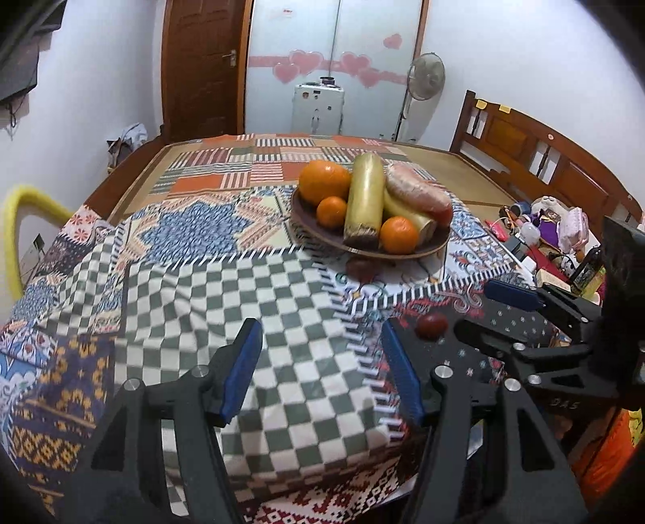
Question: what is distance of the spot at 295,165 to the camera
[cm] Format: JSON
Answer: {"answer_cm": 89.9}

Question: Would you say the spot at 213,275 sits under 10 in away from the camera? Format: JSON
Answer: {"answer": true}

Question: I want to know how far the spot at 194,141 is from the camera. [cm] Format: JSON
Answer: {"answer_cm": 108.9}

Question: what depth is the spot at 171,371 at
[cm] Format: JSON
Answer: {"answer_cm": 13.7}

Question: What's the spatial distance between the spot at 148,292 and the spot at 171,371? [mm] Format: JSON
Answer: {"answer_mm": 80}

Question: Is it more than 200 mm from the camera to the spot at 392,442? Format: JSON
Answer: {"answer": false}

